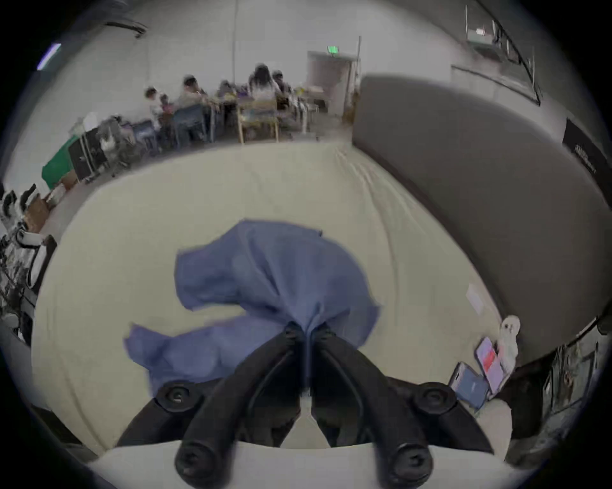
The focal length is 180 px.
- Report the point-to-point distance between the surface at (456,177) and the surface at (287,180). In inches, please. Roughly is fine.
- 23 in
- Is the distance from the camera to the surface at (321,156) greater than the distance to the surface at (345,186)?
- yes
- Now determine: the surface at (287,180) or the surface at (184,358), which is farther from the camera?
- the surface at (287,180)
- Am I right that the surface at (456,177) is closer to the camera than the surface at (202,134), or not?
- yes
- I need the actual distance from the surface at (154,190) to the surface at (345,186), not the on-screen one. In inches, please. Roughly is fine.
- 32 in
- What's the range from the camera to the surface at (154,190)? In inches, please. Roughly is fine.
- 23 in
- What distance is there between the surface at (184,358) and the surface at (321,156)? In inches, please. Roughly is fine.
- 36 in
